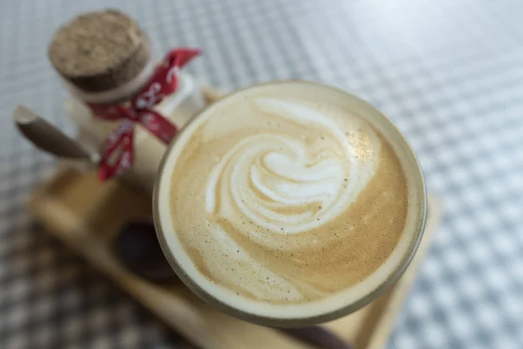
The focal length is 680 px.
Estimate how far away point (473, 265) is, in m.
0.293
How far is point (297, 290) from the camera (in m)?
0.209
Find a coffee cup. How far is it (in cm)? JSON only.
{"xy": [289, 204], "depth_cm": 22.1}
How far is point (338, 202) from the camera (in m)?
0.220
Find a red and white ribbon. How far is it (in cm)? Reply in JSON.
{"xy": [141, 114], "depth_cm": 26.2}
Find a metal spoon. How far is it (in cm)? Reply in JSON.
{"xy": [50, 136], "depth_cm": 25.9}
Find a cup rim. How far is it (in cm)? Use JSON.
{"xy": [315, 318], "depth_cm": 20.5}
